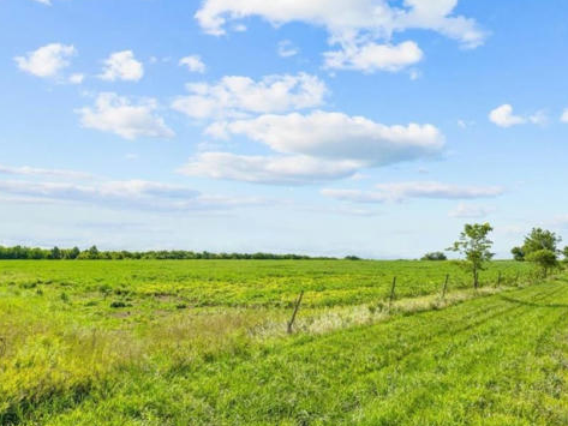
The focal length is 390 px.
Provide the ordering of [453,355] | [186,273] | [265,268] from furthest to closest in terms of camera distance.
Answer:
[265,268] → [186,273] → [453,355]

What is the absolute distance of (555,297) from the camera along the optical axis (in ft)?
87.8

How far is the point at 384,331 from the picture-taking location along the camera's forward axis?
43.2 ft

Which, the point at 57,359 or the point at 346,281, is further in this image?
the point at 346,281

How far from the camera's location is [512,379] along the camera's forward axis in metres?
8.66

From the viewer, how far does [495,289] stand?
3046 cm

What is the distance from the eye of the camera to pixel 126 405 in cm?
672

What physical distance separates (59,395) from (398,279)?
4572 centimetres

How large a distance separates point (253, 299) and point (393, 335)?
50.6 feet

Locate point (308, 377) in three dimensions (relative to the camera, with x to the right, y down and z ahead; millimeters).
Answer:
(514, 3629, 8464)

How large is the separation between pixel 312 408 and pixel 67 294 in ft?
84.6

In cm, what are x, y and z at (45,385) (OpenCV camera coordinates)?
(-446, 324, 689)

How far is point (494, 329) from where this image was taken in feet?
47.1

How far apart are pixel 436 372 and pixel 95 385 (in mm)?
7460

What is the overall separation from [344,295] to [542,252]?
101ft

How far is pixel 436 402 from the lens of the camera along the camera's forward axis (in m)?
7.27

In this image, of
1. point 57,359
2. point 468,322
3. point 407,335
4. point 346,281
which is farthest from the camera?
point 346,281

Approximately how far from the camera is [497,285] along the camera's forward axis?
34.3m

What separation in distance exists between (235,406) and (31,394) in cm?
370

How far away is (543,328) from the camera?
14.6 meters

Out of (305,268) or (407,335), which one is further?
(305,268)

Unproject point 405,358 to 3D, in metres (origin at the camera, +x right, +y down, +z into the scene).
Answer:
(3.15, 3.81, 10.23)
